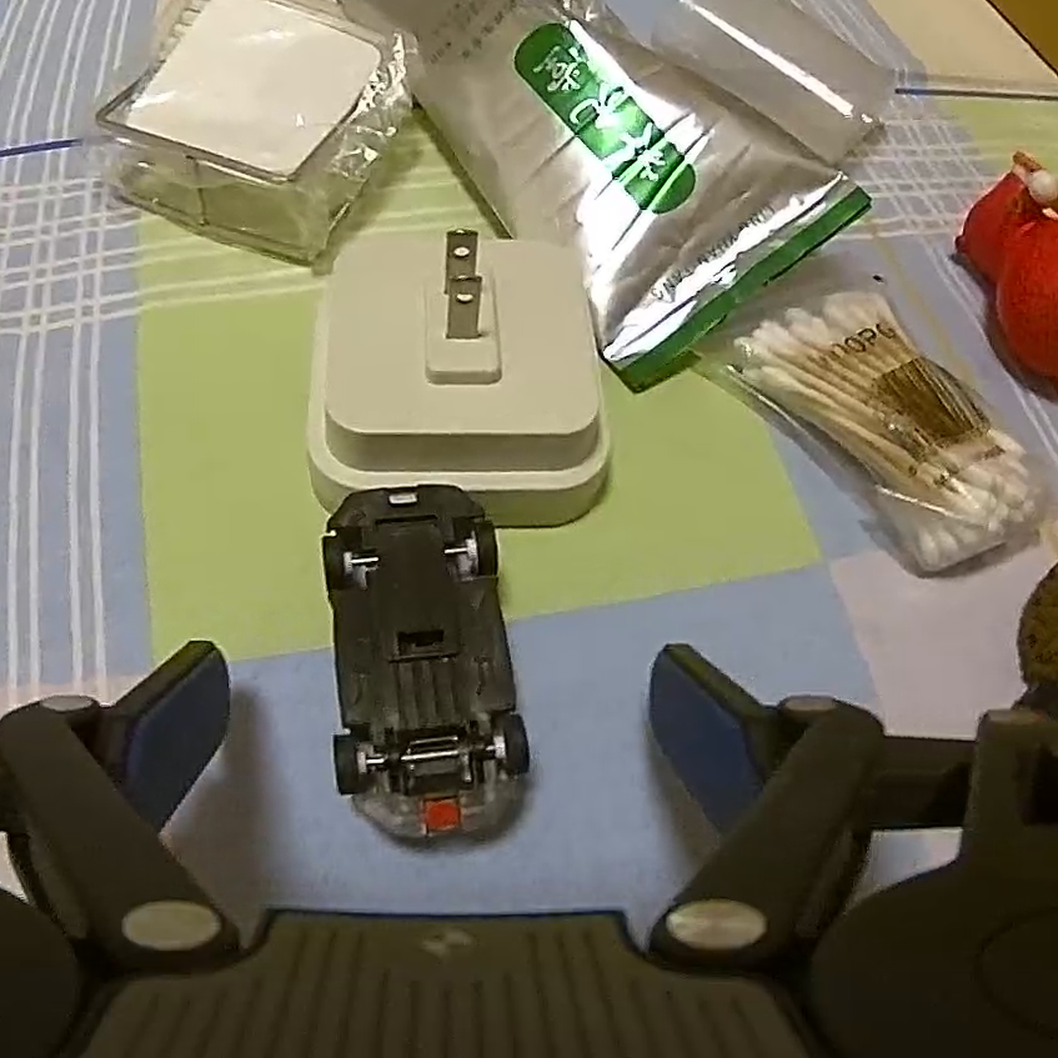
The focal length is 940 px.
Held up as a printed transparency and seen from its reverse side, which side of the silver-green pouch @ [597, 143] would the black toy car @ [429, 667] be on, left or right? right
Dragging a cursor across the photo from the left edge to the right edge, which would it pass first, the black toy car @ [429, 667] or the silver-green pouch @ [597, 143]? the black toy car
